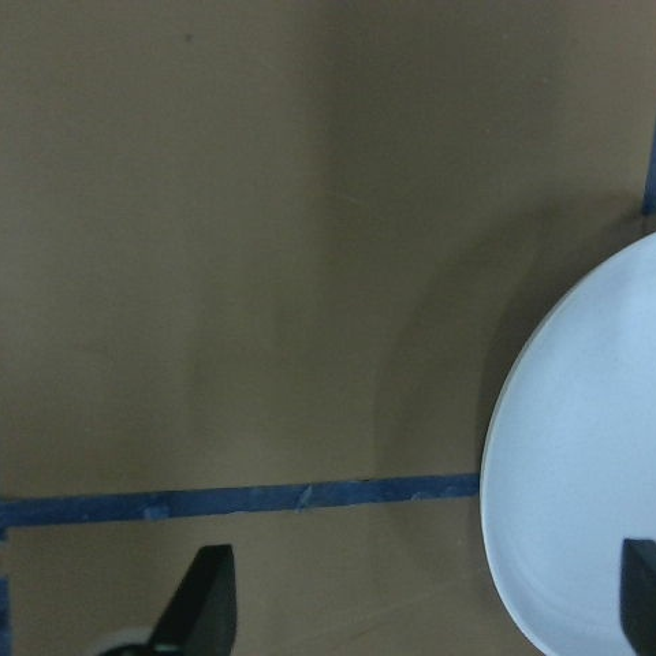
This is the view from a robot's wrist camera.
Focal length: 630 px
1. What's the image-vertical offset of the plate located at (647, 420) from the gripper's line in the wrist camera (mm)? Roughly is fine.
6 millimeters up.
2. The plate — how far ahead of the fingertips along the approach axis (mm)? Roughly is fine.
117 millimeters along the approach axis.
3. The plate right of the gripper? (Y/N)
Y
